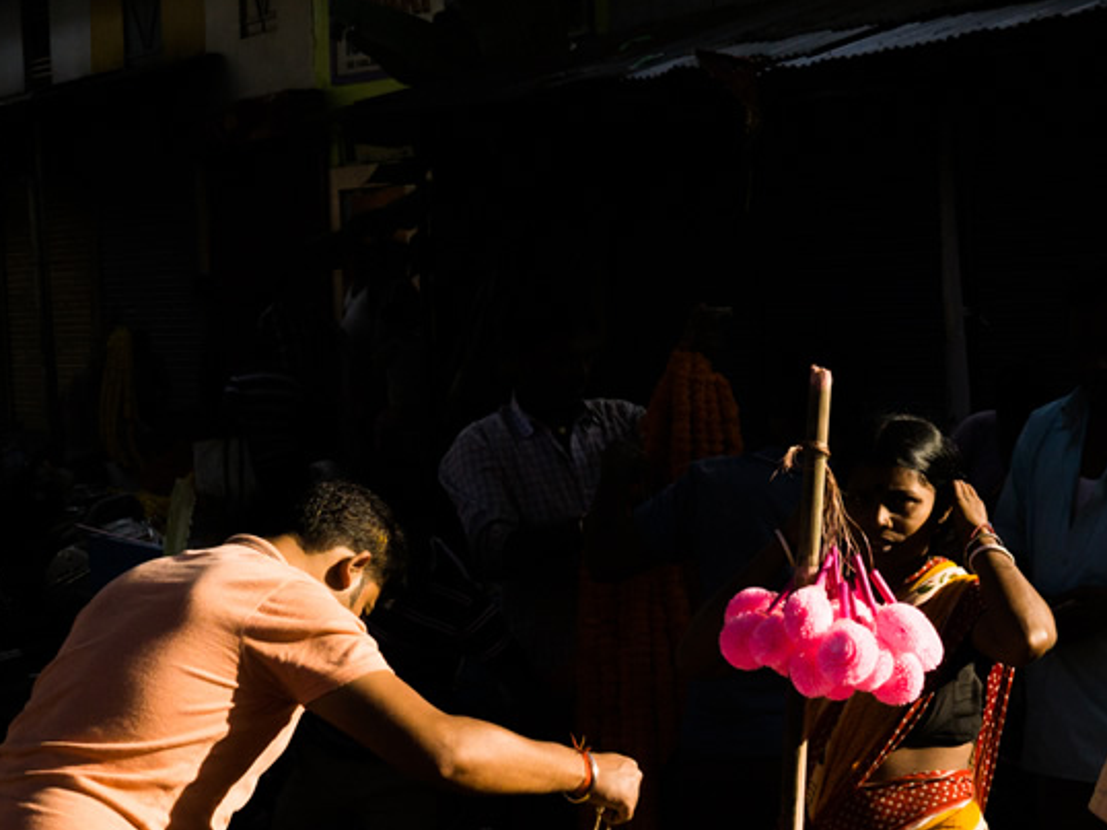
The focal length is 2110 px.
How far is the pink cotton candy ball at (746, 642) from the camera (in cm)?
283.8
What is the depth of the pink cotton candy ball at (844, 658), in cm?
275.6
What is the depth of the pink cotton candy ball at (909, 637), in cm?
286.3
